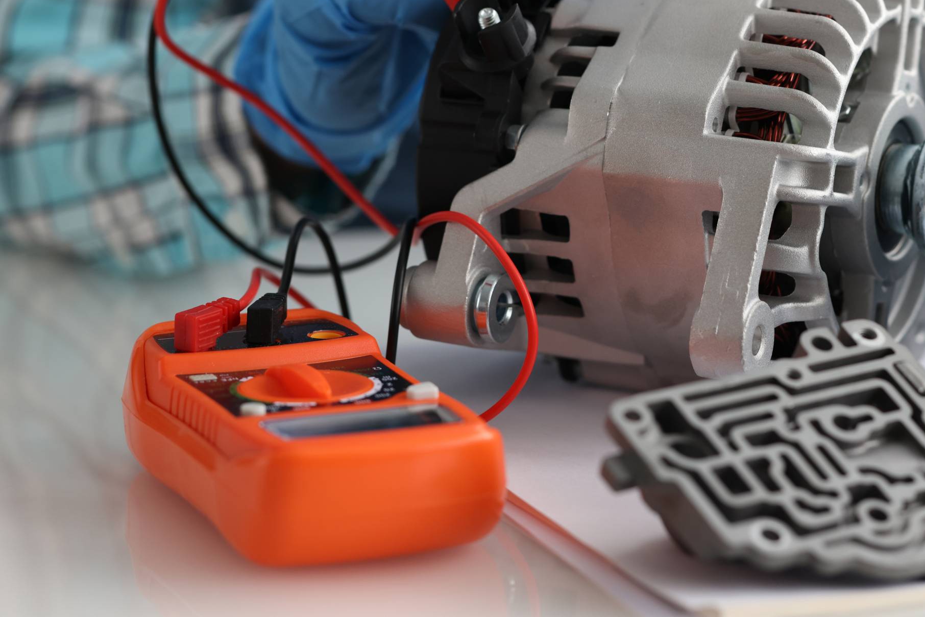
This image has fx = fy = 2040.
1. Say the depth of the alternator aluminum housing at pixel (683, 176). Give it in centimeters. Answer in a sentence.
The distance between the lens and the alternator aluminum housing at pixel (683, 176) is 59.5 centimeters.
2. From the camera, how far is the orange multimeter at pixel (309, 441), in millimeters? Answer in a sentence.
The distance between the lens and the orange multimeter at pixel (309, 441) is 525 millimeters.
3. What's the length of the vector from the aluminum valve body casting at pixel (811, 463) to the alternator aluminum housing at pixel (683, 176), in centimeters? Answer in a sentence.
The distance separating the aluminum valve body casting at pixel (811, 463) and the alternator aluminum housing at pixel (683, 176) is roughly 10.5 centimeters.
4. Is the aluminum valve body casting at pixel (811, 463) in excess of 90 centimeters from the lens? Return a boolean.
false
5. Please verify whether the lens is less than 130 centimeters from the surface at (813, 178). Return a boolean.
true
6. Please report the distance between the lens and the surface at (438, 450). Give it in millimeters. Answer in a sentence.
The distance between the lens and the surface at (438, 450) is 529 millimeters.
